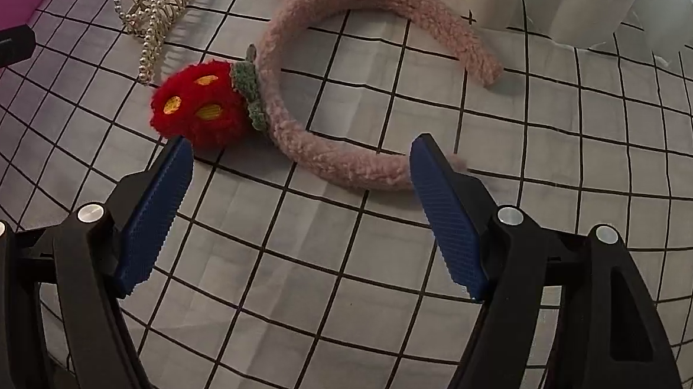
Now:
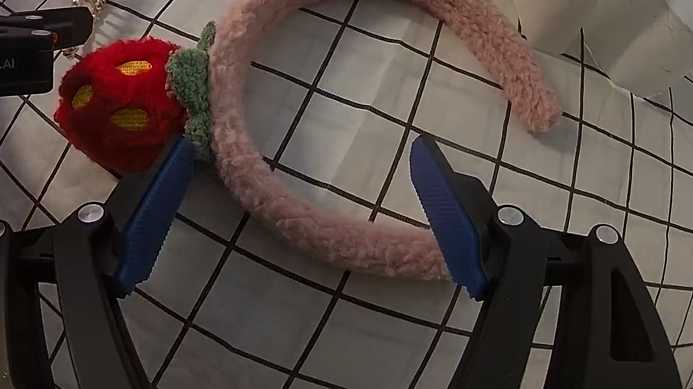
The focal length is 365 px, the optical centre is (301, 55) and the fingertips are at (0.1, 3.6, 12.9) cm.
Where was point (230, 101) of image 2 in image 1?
[273, 90]
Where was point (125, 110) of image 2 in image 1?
[205, 107]
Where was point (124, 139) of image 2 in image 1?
[207, 125]
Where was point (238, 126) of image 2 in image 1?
[280, 105]
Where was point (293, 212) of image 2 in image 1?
[323, 150]
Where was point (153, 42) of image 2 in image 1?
[215, 62]
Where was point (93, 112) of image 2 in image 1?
[183, 112]
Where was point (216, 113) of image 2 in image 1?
[265, 99]
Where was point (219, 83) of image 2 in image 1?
[264, 81]
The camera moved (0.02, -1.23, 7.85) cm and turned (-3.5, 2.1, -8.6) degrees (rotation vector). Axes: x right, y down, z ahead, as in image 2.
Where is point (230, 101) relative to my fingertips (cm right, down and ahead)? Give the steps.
Match in image 1: (273, 90)
Lens distortion: small
Corrected for the turn = (273, 90) rotated by (3.5, -2.1, 8.6) degrees = (256, 62)
Parallax in y = 62 - 101 = -39 px
Pixels from centre = 62 - 55 = 7 px
Depth = (focal length * move down - pixels from centre * move ahead) / parallax = (365 * (-1.23) - 7 * 7.85) / (-39) = (-448.95 - 54.95) / (-39) = -503.9 / (-39) = 12.9 cm
Right of the camera = (x - centre x) * depth / focal length = (230 - 301) * 12.9 / 365 = -2.5 cm
Down from the camera = (y - centre y) * depth / focal length = (101 - 55) * 12.9 / 365 = 1.6 cm
Offset = (right, down, depth) - fingertips = (-2.5, 1.6, 12.9) - (0.1, 3.6, 12.9) = (-2.6, -2.0, 0.0) cm
Would closing now pinch that exact spot? no
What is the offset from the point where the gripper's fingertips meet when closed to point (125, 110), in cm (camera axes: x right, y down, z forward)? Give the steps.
Match in image 1: (205, 107)
Lens distortion: too large to triangulate
Estimated depth ~ 12.1 cm
Right of the camera ~ -6.4 cm
Down from the camera ~ 2.0 cm
Offset = (right, down, depth) - fingertips = (-6.4, 2.0, 12.1) - (0.1, 3.6, 12.9) = (-6.5, -1.6, -0.8) cm
Would closing now pinch that exact spot? no
